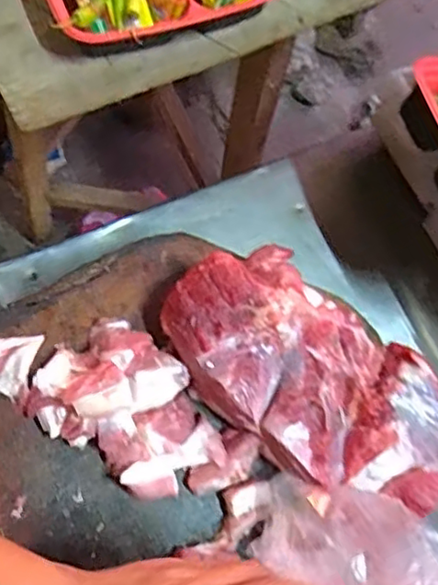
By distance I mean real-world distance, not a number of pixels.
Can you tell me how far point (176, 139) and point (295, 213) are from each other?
0.971m

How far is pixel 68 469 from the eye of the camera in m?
0.487

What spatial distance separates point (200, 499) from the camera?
50.4 cm

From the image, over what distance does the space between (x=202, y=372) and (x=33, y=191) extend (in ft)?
2.537

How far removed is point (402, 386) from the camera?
490mm

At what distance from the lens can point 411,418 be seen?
48.8 centimetres

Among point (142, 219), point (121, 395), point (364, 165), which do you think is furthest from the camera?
point (364, 165)

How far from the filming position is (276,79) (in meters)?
0.846

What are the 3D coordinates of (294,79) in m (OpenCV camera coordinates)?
(0.179, -0.530, 1.627)

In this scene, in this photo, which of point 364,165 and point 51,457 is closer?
point 51,457

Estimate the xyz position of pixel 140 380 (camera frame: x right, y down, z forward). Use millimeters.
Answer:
(-65, 72, 505)

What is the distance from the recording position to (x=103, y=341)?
0.502 metres

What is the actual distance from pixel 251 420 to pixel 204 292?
105 mm

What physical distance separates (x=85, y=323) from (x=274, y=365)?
16.3 centimetres

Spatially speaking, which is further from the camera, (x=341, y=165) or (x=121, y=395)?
(x=341, y=165)

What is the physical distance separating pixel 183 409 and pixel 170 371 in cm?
3.3

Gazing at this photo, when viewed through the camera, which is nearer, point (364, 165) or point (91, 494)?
point (91, 494)

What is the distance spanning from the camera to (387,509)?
43.1 cm

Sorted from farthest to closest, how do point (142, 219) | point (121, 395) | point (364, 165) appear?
point (364, 165)
point (142, 219)
point (121, 395)

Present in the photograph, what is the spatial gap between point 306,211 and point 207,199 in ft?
0.362

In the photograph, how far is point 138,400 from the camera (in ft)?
1.642

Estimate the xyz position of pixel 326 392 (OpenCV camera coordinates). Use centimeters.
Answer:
(7.8, 7.6, 49.2)

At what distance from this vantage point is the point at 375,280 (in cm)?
71.0
